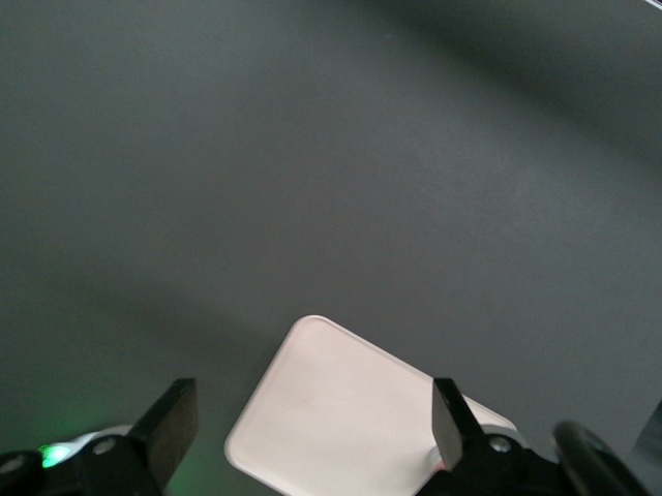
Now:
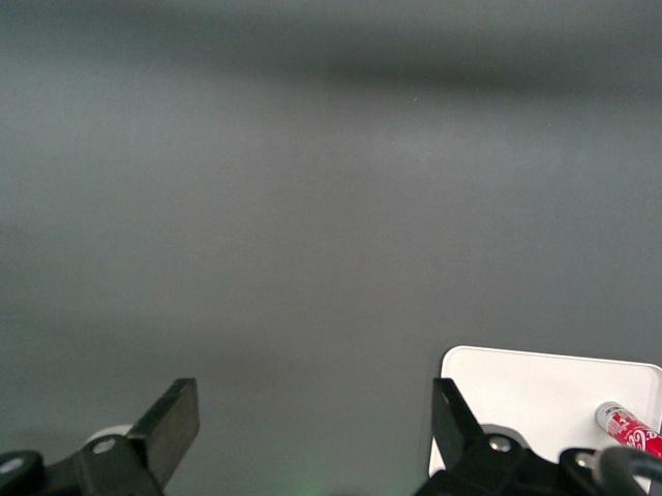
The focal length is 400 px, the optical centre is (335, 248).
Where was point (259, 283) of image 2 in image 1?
[135, 153]
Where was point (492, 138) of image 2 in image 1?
[446, 113]
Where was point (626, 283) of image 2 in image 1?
[516, 325]
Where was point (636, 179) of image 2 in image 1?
[570, 222]
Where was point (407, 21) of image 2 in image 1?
out of view
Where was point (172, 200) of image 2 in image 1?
[80, 20]
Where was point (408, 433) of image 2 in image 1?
[224, 388]
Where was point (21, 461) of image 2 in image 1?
on the gripper
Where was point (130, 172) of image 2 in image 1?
out of view
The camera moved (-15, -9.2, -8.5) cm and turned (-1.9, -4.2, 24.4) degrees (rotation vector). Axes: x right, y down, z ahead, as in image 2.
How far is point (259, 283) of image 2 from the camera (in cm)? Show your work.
Same point in image 1: (135, 153)
Lens distortion: small
With the camera's turn undone = (135, 153) rotated by (1.9, 4.2, -24.4) degrees = (146, 226)
Disparity in x = 146 − 259 = -113 px
Pixels from centre = 146 − 335 = -189 px
Depth = (focal length × move right − pixels from centre × move ahead) ÷ disparity = (400 × (-15) − (-189) × (-8.5)) ÷ (-113) = (-6000 − 1606.5) ÷ (-113) = -7606.5 ÷ (-113) = 67.3 cm
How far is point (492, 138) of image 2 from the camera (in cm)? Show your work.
Same point in image 1: (446, 113)
Lens distortion: small
With the camera's turn undone = (446, 113) rotated by (1.9, 4.2, -24.4) degrees = (408, 55)
Disparity in x = 408 − 492 = -84 px
Pixels from centre = 408 − 335 = 73 px
Depth = (focal length × move right − pixels from centre × move ahead) ÷ disparity = (400 × (-15) − 73 × (-8.5)) ÷ (-84) = (-6000 − (-620.5)) ÷ (-84) = -5379.5 ÷ (-84) = 64.0 cm
